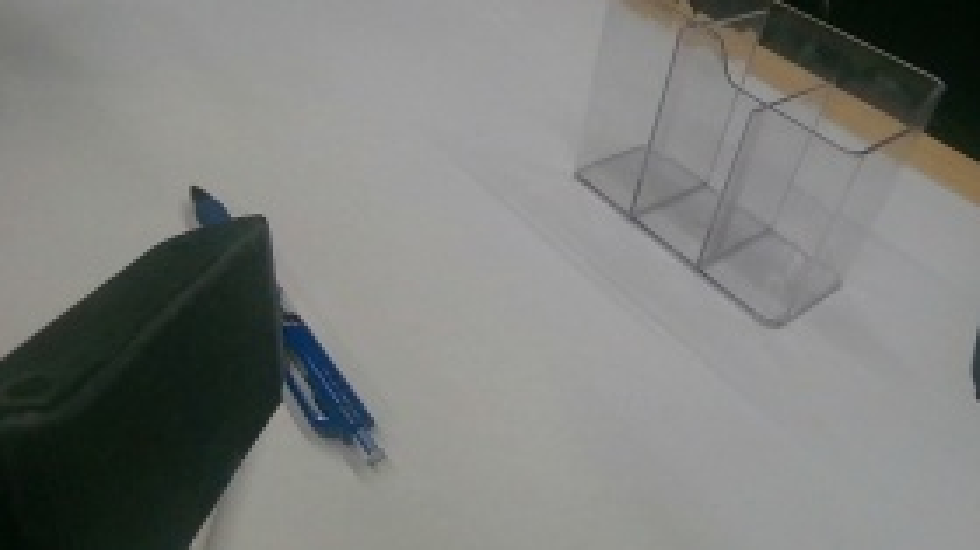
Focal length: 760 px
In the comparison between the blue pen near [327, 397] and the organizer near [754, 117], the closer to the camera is the blue pen.
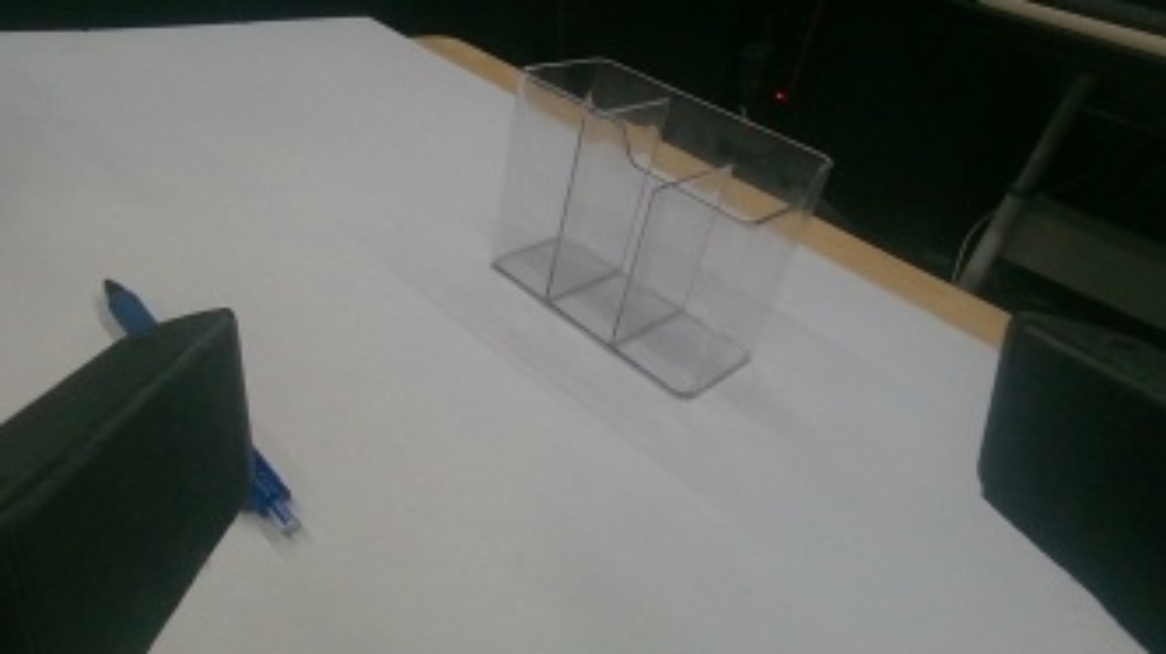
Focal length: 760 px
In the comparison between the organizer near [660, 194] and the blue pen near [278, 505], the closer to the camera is the blue pen.
